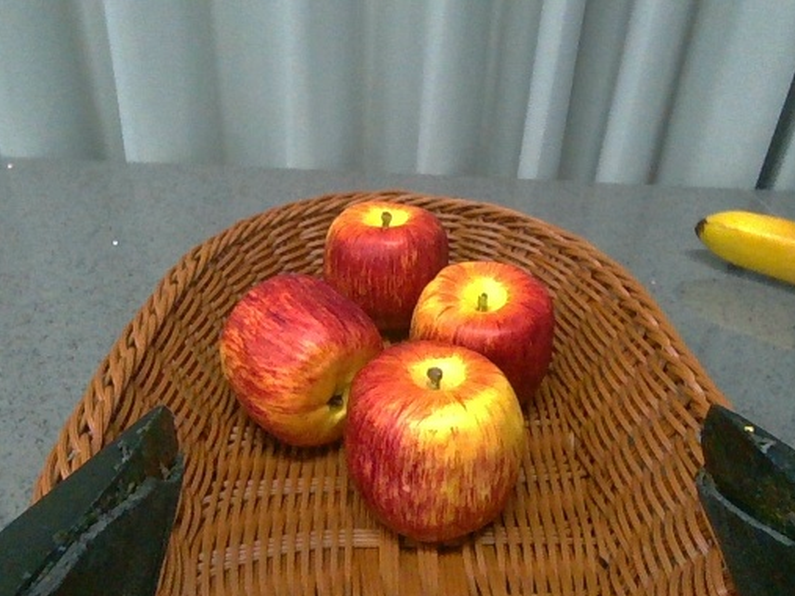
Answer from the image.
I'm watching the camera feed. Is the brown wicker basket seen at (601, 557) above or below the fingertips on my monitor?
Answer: below
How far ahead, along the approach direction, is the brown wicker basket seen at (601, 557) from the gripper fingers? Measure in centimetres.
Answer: 7.8
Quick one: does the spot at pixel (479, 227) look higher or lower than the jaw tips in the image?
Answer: higher
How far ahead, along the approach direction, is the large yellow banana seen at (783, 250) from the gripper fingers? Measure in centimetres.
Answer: 31.7
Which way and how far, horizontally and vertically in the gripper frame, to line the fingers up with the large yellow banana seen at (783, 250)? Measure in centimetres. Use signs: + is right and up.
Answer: +28.4, -13.1
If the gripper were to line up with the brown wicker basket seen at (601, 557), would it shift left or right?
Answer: right
